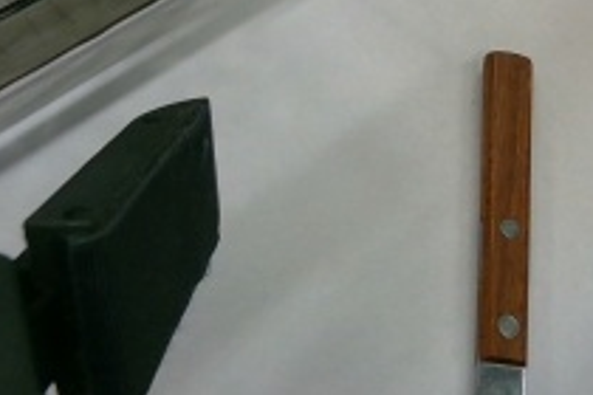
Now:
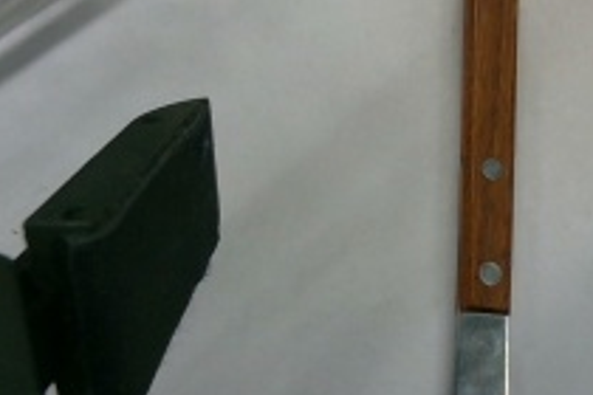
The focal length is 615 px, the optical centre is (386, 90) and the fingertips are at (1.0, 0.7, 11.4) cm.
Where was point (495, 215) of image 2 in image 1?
[513, 272]
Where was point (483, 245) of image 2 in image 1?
[502, 299]
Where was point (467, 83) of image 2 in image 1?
[486, 150]
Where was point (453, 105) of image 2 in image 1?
[473, 170]
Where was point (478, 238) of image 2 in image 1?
[497, 292]
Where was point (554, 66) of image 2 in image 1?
[565, 138]
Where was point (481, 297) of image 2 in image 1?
[500, 348]
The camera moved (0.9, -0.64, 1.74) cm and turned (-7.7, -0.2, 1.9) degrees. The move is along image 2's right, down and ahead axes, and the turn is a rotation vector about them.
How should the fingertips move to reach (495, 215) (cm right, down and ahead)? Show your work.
Same point in image 1: (513, 272)
Lens distortion: small
With the camera's turn undone = (513, 272) rotated by (7.7, 0.2, -1.9) degrees = (516, 181)
Shift in y = 181 - 215 = -34 px
Pixels from centre = 181 - 90 = 91 px
Depth = (focal length · move down - pixels from centre · move ahead) / shift = (615 · (-0.64) - 91 · 1.74) / (-34) = (-393.6 - 158.34) / (-34) = -551.94 / (-34) = 16.2 cm
Right of the camera = (x - centre x) · depth / focal length = (495 - 386) · 16.2 / 615 = 2.9 cm
Down from the camera = (y - centre y) · depth / focal length = (215 - 90) · 16.2 / 615 = 3.3 cm
Offset = (right, down, depth) - fingertips = (2.9, 3.3, 16.2) - (1.0, 0.7, 11.4) = (1.9, 2.6, 4.8) cm
Would closing now pinch that exact spot? no
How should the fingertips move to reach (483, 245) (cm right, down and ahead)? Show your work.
Same point in image 1: (502, 299)
Lens distortion: small
With the camera's turn undone = (502, 299) rotated by (7.7, 0.2, -1.9) degrees = (505, 207)
Shift in y = 207 - 245 = -38 px
Pixels from centre = 207 - 90 = 117 px
Depth = (focal length · move down - pixels from centre · move ahead) / shift = (615 · (-0.64) - 117 · 1.74) / (-38) = (-393.6 - 203.58) / (-38) = -597.18 / (-38) = 15.7 cm
Right of the camera = (x - centre x) · depth / focal length = (483 - 386) · 15.7 / 615 = 2.5 cm
Down from the camera = (y - centre y) · depth / focal length = (245 - 90) · 15.7 / 615 = 4.0 cm
Offset = (right, down, depth) - fingertips = (2.5, 4.0, 15.7) - (1.0, 0.7, 11.4) = (1.5, 3.3, 4.3) cm
Would closing now pinch that exact spot? no
